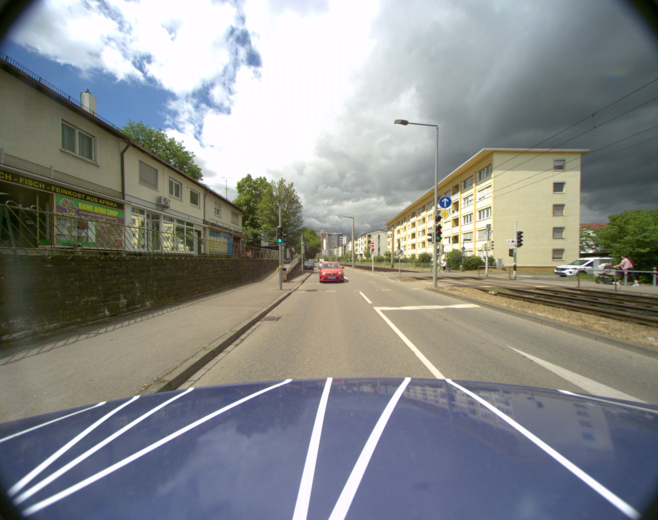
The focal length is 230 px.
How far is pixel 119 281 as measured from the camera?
19.6 feet

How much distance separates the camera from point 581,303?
8.30 meters

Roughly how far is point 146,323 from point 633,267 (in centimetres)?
2083

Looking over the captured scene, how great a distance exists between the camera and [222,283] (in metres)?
11.7

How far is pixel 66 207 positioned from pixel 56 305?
25.4 ft

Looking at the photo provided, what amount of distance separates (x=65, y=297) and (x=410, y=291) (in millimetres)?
11960

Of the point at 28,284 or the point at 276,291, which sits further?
the point at 276,291

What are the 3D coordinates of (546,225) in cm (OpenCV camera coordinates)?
(2536, -438, 2715)

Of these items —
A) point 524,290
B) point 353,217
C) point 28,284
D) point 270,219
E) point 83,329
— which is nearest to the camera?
point 28,284

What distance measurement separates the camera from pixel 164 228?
53.0ft

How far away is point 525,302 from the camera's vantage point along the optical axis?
28.5ft

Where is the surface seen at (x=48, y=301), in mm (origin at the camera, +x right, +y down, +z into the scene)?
(-5371, 742, 4404)

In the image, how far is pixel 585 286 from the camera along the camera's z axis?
504 inches

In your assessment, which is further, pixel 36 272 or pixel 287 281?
pixel 287 281

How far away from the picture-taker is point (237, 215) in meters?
29.0

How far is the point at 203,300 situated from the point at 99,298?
3607mm

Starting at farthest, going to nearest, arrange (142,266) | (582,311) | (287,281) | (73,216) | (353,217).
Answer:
(353,217), (287,281), (73,216), (582,311), (142,266)

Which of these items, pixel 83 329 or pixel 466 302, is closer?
pixel 83 329

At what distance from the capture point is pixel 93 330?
5.13 m

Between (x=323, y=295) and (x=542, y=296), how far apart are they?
32.7ft

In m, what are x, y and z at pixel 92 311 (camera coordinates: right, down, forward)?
(-5.31, 1.09, 5.17)

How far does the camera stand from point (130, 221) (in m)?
12.5

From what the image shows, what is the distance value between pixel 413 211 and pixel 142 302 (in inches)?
2316
